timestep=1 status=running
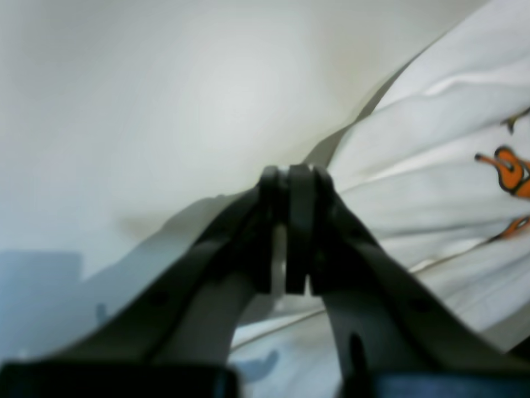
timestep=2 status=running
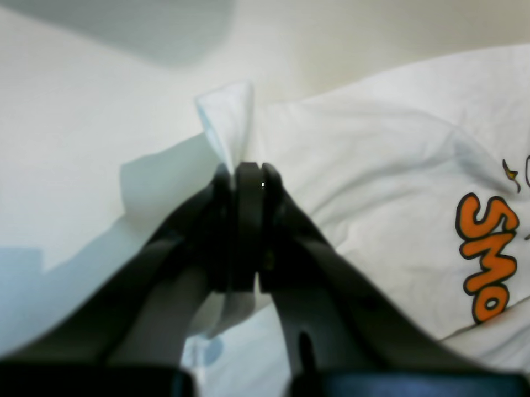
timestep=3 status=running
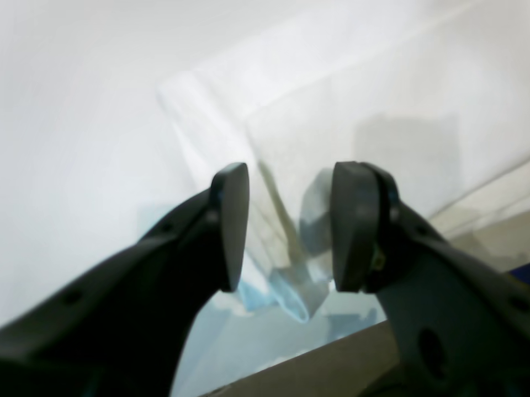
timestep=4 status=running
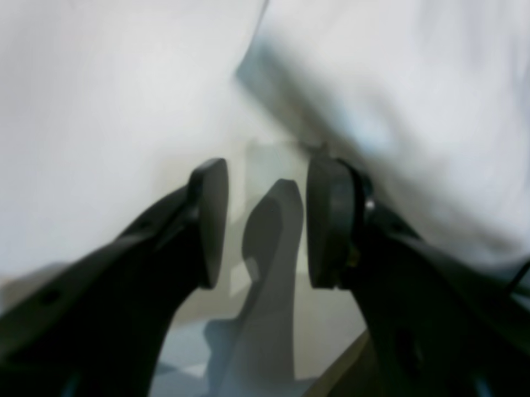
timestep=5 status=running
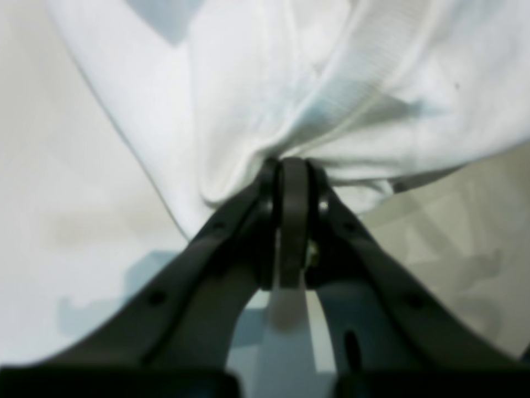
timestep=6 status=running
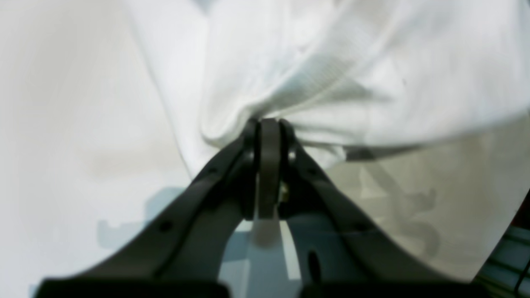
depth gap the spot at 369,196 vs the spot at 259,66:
22 mm
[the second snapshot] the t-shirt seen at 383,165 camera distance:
233 mm
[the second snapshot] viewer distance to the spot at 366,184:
228 mm
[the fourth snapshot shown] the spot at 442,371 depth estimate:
59 mm
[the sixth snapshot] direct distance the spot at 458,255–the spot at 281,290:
139 mm
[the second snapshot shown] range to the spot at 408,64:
257 mm
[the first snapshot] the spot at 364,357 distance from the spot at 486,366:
30 mm
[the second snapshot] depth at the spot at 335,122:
221 mm
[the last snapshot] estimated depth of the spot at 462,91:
145 mm
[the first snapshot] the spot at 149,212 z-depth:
151 mm
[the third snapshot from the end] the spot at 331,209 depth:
85 mm
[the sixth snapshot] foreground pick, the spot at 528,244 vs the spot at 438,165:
the spot at 438,165
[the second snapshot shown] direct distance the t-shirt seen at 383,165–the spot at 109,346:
223 mm
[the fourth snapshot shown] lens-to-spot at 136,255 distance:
72 mm
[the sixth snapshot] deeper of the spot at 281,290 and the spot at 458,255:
the spot at 458,255
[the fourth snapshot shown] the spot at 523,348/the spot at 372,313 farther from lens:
the spot at 372,313
